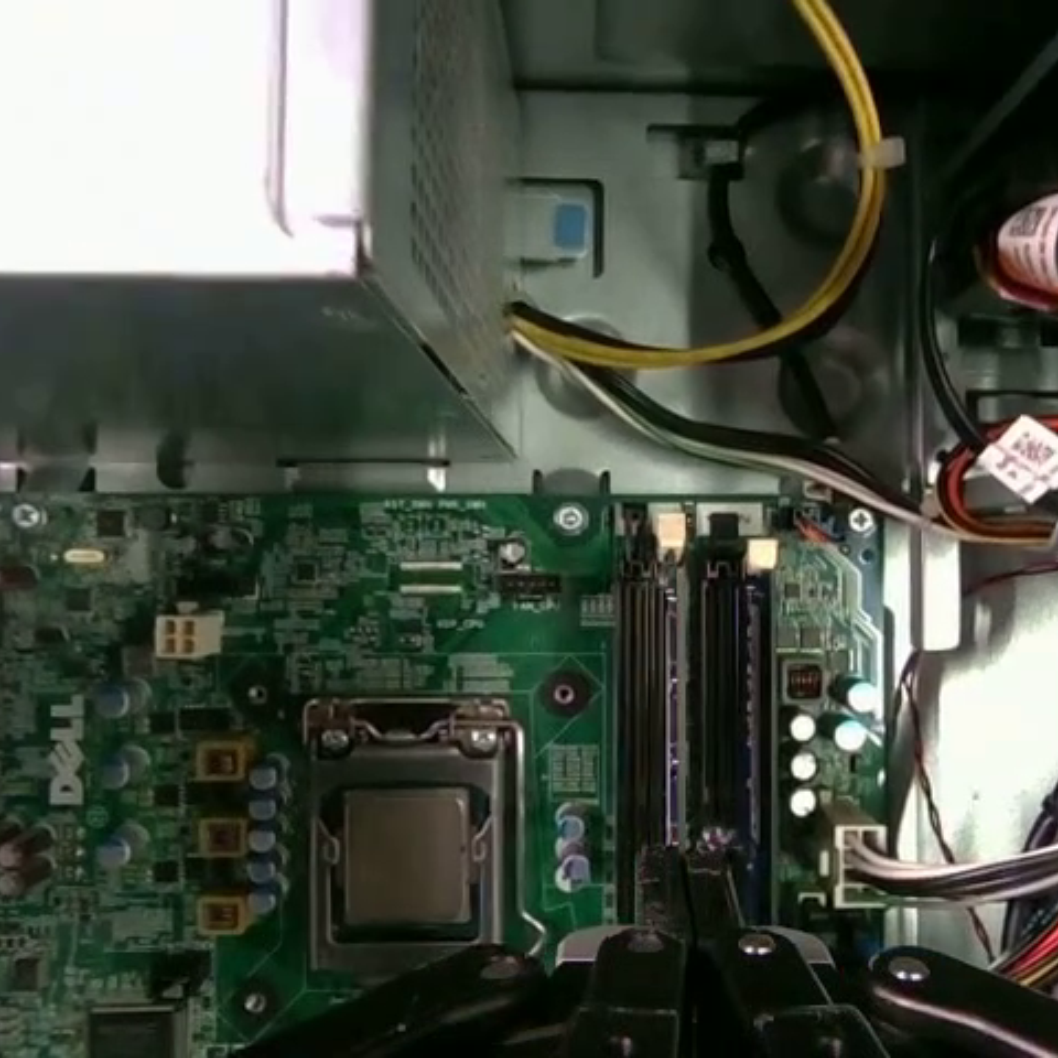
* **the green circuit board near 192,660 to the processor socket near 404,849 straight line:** 7 centimeters
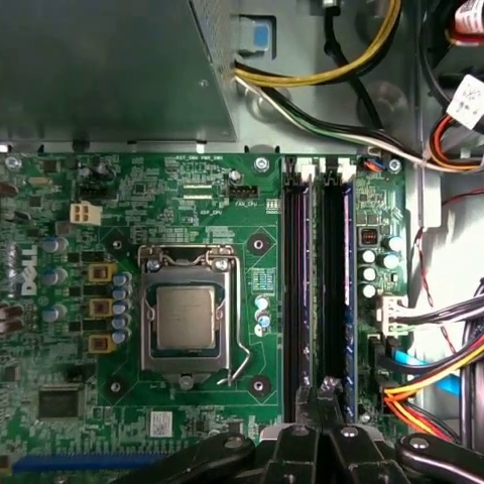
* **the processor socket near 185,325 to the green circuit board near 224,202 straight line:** 7 centimeters
